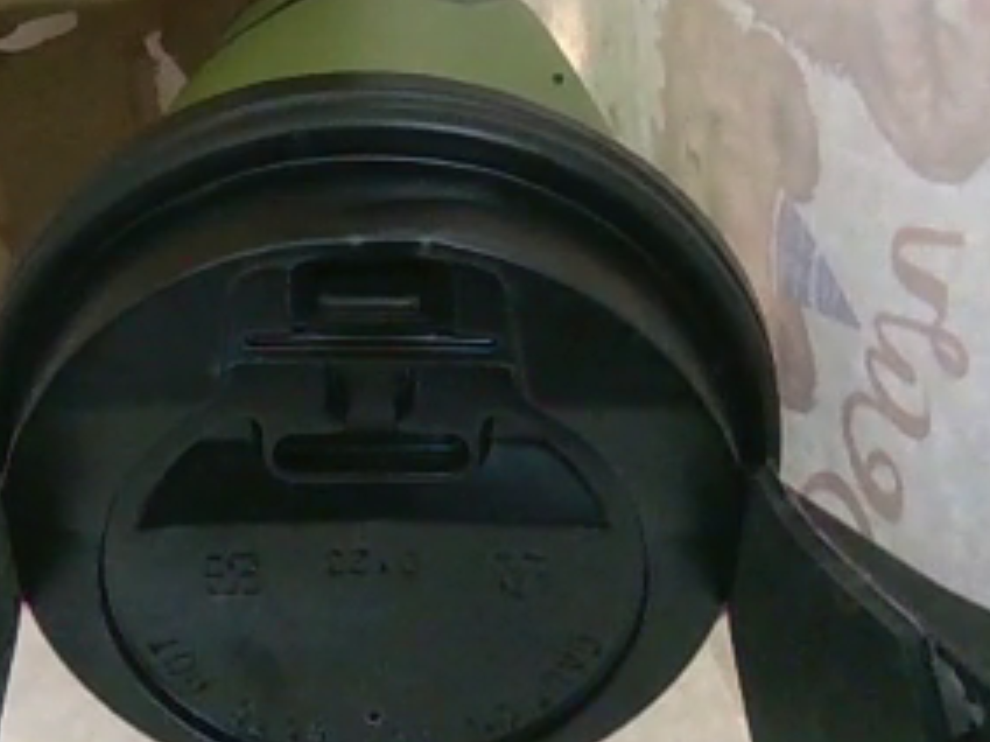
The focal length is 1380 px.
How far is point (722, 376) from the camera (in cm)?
13.6
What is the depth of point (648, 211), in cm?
13.2
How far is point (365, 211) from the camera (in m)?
0.123
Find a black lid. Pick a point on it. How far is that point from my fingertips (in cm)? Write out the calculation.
Where the fingertips would meet: pixel (376, 504), depth ≈ 14.9 cm
Black lid: pixel (376, 400), depth ≈ 13.0 cm
Ahead = object depth − fingertip depth = 13.0 − 14.9 = -1.9 cm
Right of the fingertips ≈ 0.0 cm
Down from the fingertips ≈ -1.2 cm
Distance = √(ahead² + right² + down²) = √((-1.9)² + 0.0² + (-1.2)²) = 2.2 cm
